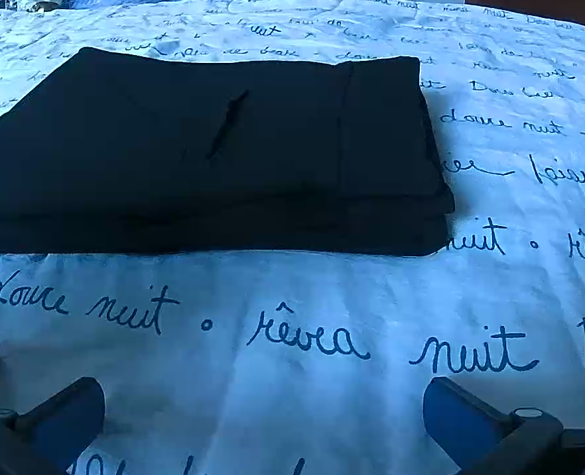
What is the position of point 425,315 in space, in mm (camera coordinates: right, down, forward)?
(51, 29, 183)

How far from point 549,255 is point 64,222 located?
0.722ft

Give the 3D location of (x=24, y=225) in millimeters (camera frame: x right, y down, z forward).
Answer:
(-123, -7, 206)

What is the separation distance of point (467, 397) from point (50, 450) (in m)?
0.096

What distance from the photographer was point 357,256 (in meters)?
0.209

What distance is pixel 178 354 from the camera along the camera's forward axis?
170mm

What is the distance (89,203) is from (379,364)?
0.447ft

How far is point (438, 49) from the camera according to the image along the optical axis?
0.464 meters

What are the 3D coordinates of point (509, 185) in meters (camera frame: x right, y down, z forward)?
(0.118, -0.030, 0.253)

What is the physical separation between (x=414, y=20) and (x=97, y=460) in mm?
587

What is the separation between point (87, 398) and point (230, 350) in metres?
0.063

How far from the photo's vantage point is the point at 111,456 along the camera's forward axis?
134mm

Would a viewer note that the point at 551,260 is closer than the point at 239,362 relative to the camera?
No

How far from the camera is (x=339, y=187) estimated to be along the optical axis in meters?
0.203

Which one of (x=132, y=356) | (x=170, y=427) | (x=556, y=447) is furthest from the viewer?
(x=132, y=356)

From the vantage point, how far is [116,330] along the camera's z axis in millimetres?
179

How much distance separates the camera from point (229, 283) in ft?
0.649

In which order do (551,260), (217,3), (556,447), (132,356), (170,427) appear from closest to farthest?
(556,447) → (170,427) → (132,356) → (551,260) → (217,3)

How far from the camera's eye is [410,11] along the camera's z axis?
60.6cm

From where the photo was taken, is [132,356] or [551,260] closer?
[132,356]

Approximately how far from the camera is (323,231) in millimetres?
210

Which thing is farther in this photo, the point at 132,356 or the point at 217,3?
the point at 217,3

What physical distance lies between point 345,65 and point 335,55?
6.06 inches
